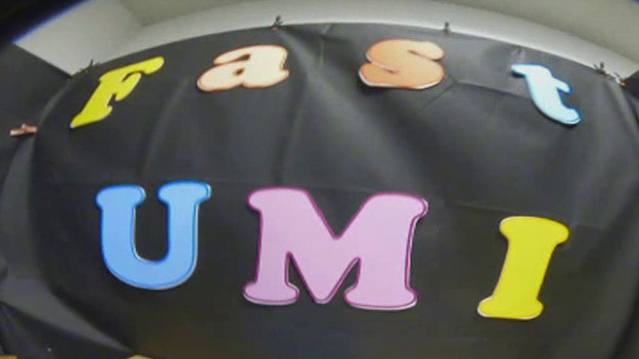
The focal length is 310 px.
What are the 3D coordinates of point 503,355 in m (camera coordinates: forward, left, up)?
(0.527, -0.463, -0.466)

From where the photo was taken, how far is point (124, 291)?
67.2 cm

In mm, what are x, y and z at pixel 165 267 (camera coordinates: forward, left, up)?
(661, 395, -213)

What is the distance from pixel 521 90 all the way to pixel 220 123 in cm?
71.4

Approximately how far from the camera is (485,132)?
1.946 feet

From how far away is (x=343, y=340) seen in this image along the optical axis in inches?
23.22

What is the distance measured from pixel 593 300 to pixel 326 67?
968mm

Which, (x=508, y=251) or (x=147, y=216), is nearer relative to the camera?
(x=508, y=251)

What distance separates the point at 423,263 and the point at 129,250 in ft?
2.42

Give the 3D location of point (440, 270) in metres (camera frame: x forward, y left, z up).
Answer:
(0.575, -0.254, -0.208)

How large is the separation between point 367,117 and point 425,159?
0.519 feet

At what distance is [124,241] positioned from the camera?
0.67m

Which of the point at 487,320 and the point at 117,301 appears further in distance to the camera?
the point at 117,301

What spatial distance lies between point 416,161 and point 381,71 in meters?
0.26

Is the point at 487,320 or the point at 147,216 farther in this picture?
the point at 147,216

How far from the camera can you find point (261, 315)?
0.62 meters

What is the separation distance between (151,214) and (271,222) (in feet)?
1.09

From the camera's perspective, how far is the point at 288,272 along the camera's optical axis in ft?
2.03

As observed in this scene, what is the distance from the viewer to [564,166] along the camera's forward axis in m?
0.56

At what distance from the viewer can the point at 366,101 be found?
2.100 feet

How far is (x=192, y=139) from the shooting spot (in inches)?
26.67
